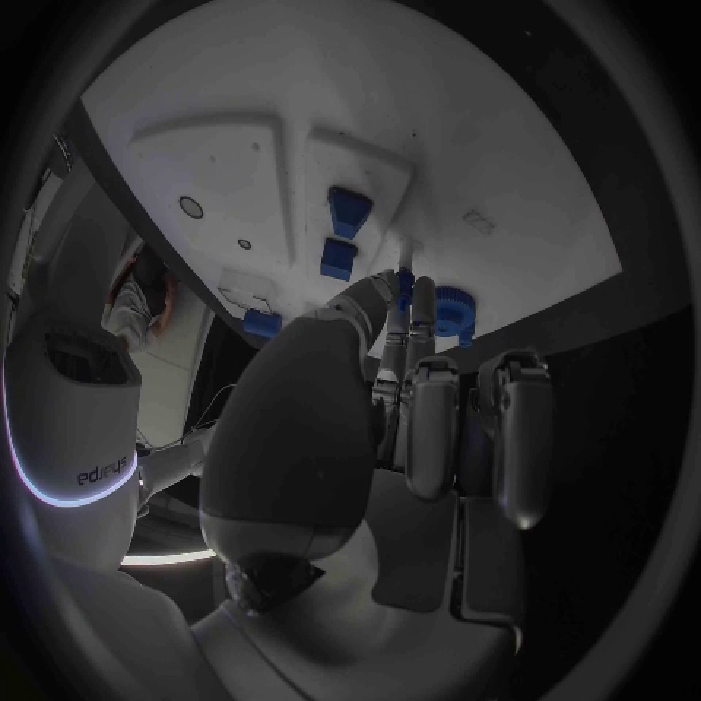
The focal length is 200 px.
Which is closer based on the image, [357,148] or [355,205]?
[357,148]

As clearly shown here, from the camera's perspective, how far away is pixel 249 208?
113mm

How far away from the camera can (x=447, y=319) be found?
0.561 ft

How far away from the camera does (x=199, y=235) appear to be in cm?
13.9

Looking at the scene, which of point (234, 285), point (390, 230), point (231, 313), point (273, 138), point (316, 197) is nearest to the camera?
point (273, 138)

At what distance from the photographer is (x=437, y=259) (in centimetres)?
13.6

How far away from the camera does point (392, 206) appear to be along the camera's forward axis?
3.82 inches

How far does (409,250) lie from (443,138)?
7.0cm

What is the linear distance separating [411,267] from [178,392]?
1.853m

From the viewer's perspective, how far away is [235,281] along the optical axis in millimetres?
209

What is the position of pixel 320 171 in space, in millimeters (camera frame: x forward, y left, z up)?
(85, 17, 72)

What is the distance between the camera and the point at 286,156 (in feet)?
0.282

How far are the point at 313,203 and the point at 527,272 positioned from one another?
0.159m

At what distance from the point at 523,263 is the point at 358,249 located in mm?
123

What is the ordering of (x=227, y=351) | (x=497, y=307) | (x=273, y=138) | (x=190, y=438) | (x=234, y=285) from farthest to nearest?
(x=227, y=351) → (x=190, y=438) → (x=234, y=285) → (x=497, y=307) → (x=273, y=138)

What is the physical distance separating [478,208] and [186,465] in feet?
2.535

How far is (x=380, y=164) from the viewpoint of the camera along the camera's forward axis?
7.7 centimetres

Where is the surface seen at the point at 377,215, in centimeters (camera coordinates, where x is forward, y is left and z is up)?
(10.5, -1.4, 6.3)

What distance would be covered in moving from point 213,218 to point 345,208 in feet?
0.364

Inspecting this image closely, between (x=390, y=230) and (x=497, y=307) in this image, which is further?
(x=497, y=307)

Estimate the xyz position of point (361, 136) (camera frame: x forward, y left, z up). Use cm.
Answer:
(7.3, -0.4, 8.1)

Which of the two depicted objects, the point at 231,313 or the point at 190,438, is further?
the point at 190,438

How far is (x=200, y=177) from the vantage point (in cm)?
8.6
